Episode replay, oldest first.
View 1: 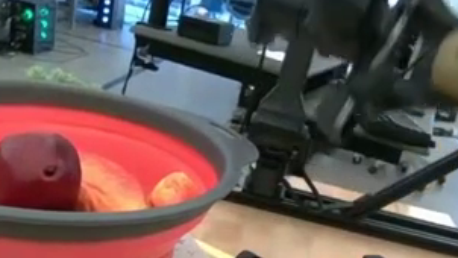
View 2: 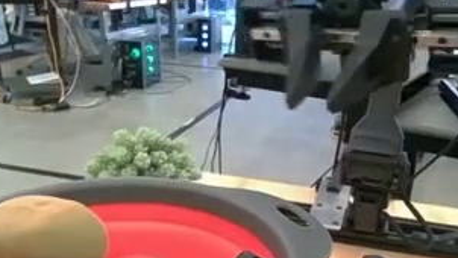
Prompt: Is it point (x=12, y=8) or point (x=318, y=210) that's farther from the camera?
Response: Point (x=12, y=8)

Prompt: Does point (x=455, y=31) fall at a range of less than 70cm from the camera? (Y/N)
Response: Y

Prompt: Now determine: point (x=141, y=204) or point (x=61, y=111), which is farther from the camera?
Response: Point (x=61, y=111)

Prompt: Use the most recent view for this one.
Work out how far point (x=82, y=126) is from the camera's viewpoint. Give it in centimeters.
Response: 394.8cm

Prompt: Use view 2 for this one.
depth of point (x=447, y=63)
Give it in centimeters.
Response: 36.5cm

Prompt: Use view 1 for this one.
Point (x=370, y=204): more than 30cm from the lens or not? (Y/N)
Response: Y

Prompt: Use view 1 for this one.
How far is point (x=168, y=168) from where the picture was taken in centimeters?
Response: 34.9cm

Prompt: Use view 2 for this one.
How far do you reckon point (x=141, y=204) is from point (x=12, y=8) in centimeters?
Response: 496.8cm

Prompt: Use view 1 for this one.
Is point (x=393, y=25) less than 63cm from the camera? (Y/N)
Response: Y

